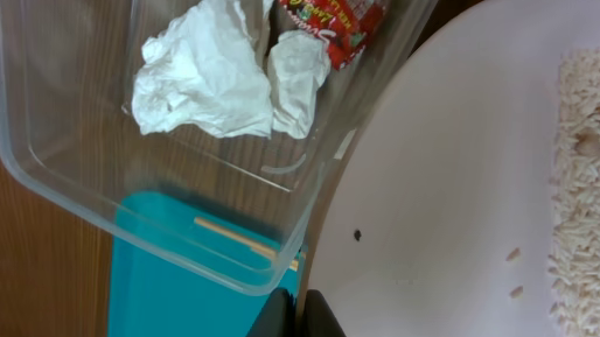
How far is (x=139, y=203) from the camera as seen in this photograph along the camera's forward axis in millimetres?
343

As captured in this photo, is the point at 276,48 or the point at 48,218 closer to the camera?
the point at 276,48

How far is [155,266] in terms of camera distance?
1.277 feet

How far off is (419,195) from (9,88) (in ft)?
0.725

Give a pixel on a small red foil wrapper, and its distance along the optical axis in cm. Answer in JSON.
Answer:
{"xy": [316, 5], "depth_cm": 21.8}

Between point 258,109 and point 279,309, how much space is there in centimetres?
16.1

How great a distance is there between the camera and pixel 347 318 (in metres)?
0.111

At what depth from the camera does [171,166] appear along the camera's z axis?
0.323 meters

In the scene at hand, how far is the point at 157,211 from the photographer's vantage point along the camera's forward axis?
0.344 m

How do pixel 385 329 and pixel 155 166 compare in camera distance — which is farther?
pixel 155 166

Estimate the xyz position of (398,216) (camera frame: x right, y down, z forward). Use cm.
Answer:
(3.0, 1.5, 11.6)

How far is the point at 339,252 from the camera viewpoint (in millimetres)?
109

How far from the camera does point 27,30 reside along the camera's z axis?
19.7cm

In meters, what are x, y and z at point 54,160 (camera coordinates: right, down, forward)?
(-0.162, -0.005, 0.246)

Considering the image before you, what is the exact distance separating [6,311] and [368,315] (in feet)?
2.042

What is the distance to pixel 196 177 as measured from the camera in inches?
12.69

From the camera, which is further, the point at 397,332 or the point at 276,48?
the point at 276,48

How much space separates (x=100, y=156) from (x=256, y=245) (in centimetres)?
15.5
